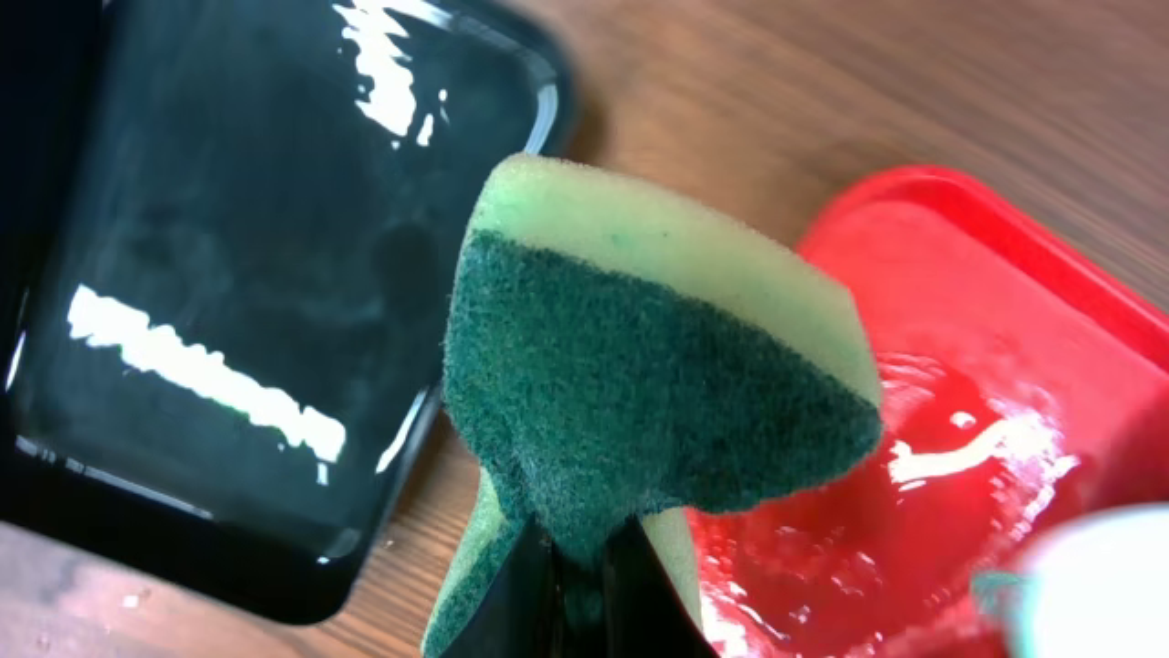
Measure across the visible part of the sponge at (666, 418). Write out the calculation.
Actual size ≈ 6.2 cm
Endpoints: (447, 403), (879, 434)
Size in the image = √((879 − 447)² + (434 − 403)²) = 433 px
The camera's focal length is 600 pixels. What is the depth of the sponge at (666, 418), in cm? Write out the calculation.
Distance = focal length × actual size / size in the image = 600 × 6.2 / 433 = 8.6 cm
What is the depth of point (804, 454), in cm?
8.4
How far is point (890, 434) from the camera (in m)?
0.281
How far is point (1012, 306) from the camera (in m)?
0.266
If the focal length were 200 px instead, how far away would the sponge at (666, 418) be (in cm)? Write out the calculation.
Distance = focal length × actual size / size in the image = 200 × 6.2 / 433 = 2.9 cm
